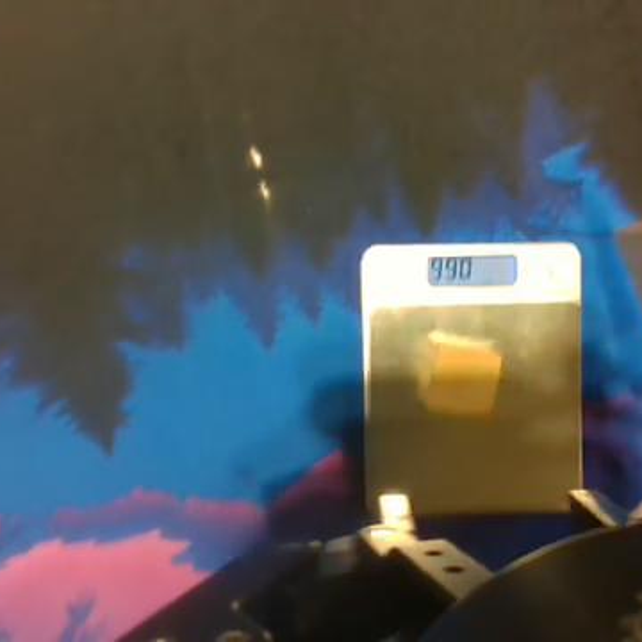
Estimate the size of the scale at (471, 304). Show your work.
True span: about 12.8 cm
Edges: (470, 245), (474, 513)
Span in pixels = sqrt((474 - 470)^2 + (513 - 245)^2) = 268 px
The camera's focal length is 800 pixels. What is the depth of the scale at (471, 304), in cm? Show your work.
Depth = focal length * true span / span in pixels = 800 * 12.8 / 268 = 38.2 cm
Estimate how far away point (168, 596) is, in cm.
38.6
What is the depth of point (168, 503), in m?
0.38
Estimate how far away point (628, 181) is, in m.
0.40
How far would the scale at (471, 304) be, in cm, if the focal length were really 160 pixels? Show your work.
Depth = focal length * true span / span in pixels = 160 * 12.8 / 268 = 7.6 cm
